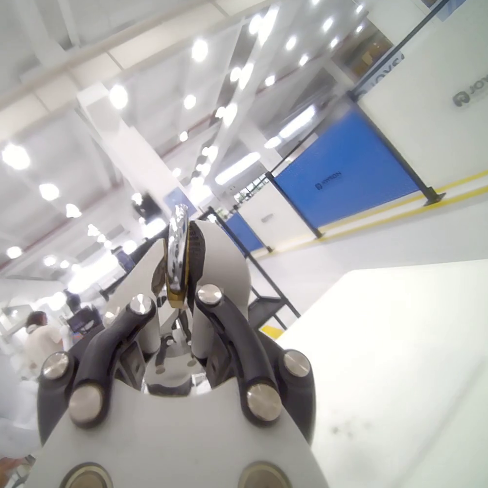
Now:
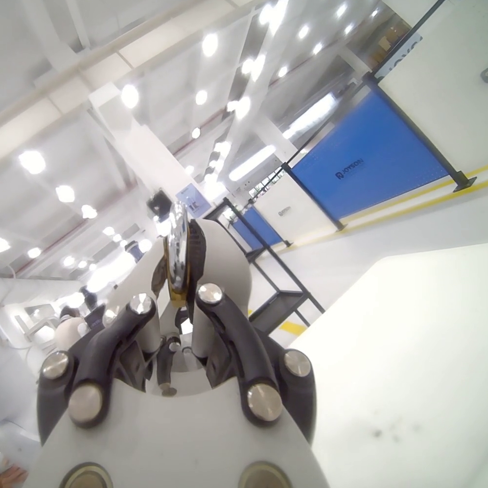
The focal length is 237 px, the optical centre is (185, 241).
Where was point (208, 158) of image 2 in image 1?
[195, 162]
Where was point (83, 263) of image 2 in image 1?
[66, 263]
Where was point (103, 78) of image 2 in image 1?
[91, 77]
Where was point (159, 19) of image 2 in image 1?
[150, 22]
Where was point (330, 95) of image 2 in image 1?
[313, 106]
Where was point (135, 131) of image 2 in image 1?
[123, 132]
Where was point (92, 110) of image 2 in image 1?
[80, 109]
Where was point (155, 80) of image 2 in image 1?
[144, 82]
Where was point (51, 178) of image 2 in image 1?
[34, 175]
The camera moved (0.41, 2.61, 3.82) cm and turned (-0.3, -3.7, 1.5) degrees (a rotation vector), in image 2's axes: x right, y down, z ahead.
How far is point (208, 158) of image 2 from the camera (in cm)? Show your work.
In image 1: (195, 162)
Lens distortion: small
Without the rotation = (195, 162) rotated by (0.3, 3.7, -1.5) degrees = (208, 160)
Parallax in y = 160 - 158 = 2 px, too small to triangulate
Estimated depth ≈ 625.4 cm
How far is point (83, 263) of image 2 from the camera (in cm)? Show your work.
In image 1: (66, 263)
Lens distortion: small
Without the rotation = (66, 263) rotated by (0.3, 3.7, -1.5) degrees = (85, 264)
Parallax in x = 85 - 83 = 2 px, too small to triangulate
Estimated depth ≈ 597.4 cm
